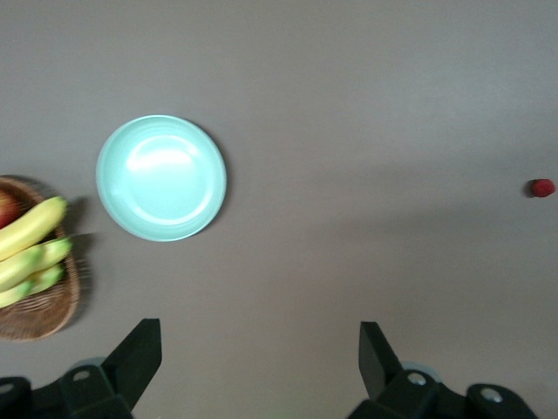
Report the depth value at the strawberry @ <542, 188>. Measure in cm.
Maybe 56.6 centimeters.
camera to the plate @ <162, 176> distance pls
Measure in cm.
I'd estimate 54.7 centimeters.
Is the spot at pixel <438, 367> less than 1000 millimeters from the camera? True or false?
True.
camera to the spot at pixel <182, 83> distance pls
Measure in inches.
About 20.8 inches.
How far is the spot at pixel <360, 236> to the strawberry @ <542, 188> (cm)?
Around 31.7 centimeters, point to point.
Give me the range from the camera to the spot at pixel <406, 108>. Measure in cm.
Estimated at 54.9 centimeters.
